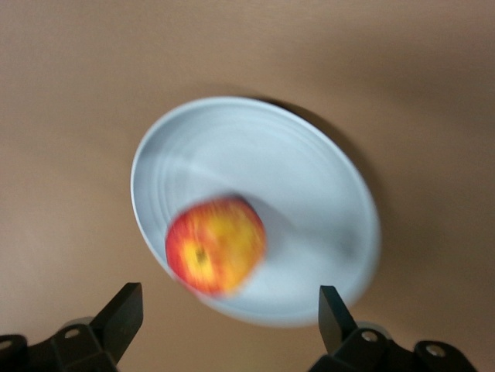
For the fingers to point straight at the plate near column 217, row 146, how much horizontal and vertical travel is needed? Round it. The offset is 1 centimeter left and 9 centimeters up.
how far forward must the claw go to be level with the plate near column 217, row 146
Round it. Looks like 8 centimeters.
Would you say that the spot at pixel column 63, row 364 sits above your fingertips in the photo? No.
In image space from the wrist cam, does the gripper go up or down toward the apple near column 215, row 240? In the picture, up.
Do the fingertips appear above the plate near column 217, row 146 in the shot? No.
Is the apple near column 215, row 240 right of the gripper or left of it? Left, that's it.
